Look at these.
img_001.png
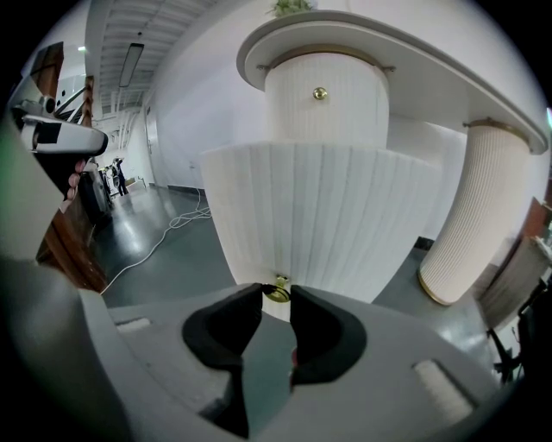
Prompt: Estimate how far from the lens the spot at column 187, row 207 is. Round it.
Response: 49 in

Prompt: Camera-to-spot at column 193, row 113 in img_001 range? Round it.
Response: 40 in

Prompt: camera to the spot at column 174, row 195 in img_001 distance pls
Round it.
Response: 63 in

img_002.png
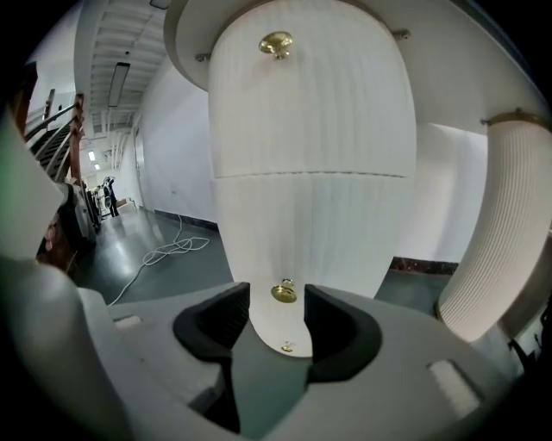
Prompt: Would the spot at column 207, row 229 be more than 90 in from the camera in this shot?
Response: no

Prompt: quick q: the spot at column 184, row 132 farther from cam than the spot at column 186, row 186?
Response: no

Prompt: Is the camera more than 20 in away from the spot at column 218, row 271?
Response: yes

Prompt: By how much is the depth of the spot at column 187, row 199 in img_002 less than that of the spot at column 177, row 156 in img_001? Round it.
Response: 12 in

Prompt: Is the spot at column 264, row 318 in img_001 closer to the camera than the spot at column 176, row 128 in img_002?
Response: yes

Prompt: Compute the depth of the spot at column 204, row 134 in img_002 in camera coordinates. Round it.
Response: 32 in

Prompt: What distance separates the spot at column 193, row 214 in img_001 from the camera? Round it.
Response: 43 in

